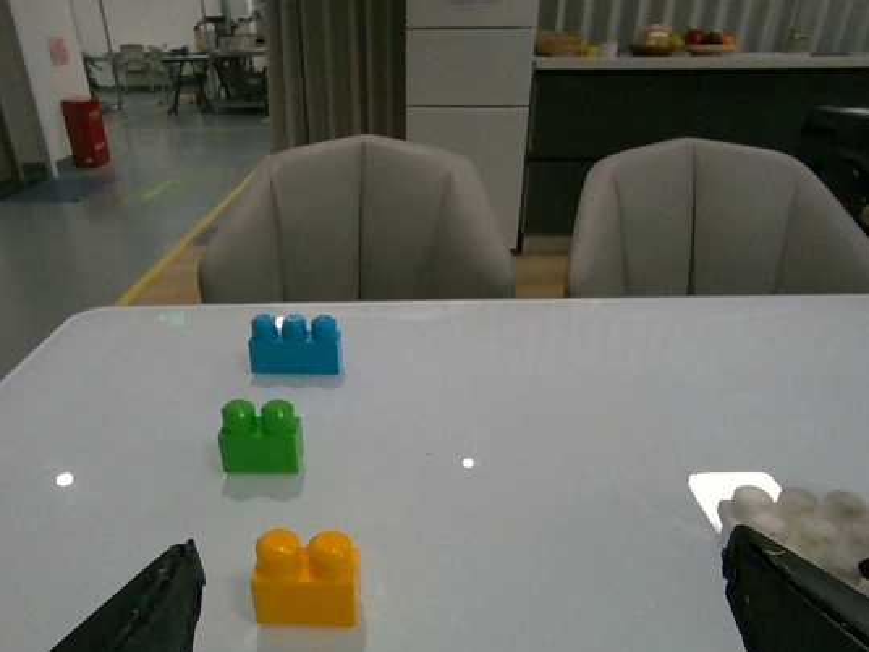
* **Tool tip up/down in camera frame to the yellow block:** Down.
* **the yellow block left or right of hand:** Left.
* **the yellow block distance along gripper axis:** 20.3 cm.
